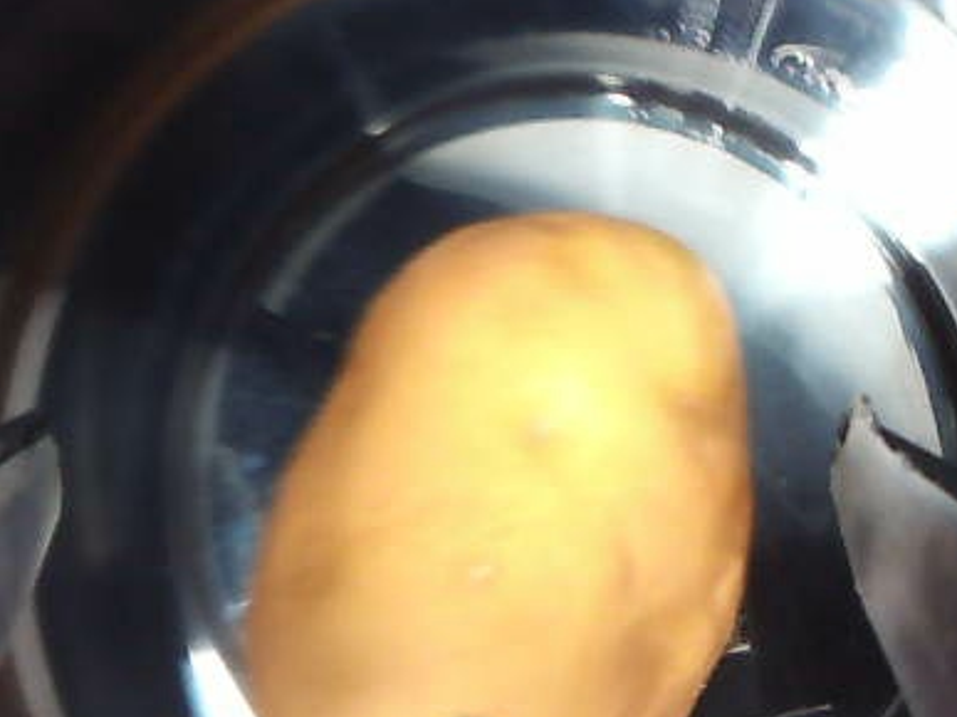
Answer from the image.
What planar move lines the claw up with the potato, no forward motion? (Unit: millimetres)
Right 6 millimeters and down 3 millimeters.
